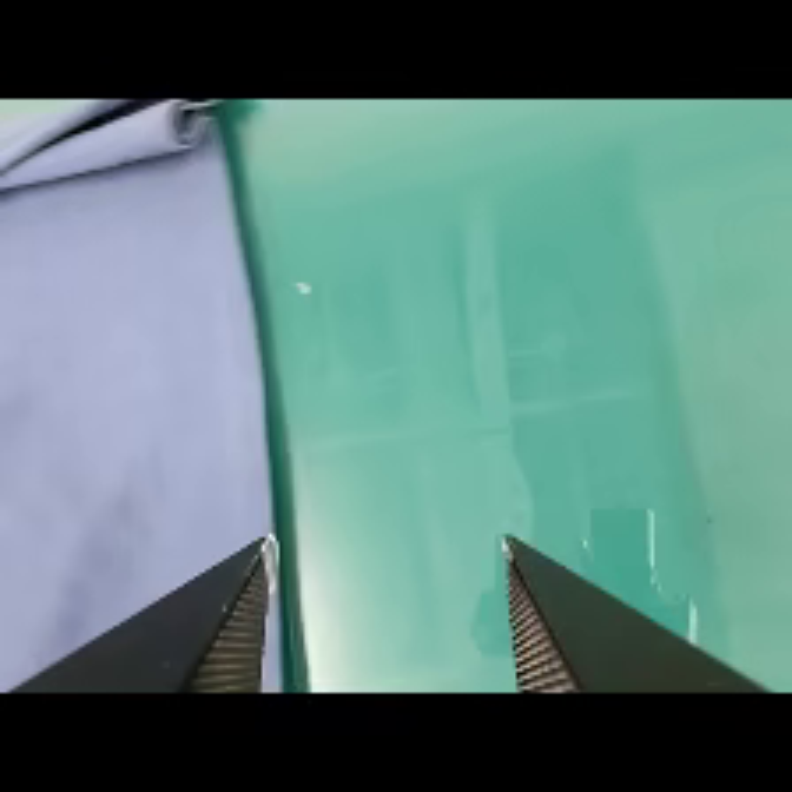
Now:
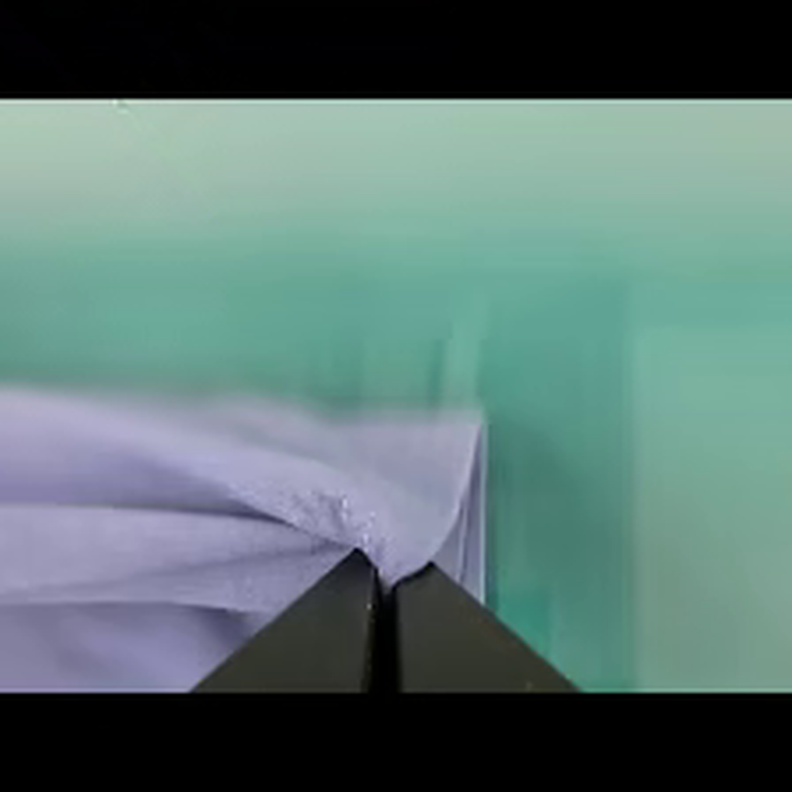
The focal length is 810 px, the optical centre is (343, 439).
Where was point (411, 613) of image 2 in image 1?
on the gripper
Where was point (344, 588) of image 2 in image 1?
on the gripper
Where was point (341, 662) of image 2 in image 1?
on the gripper
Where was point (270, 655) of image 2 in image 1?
on the gripper
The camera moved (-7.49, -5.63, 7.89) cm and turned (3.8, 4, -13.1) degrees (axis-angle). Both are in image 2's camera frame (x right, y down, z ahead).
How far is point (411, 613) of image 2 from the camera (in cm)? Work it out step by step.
Match in image 1: it moves with the camera, so can't triangulate
Estimated depth ≈ 13.3 cm
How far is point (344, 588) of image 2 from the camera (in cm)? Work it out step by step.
Match in image 1: it moves with the camera, so can't triangulate
Estimated depth ≈ 14.0 cm
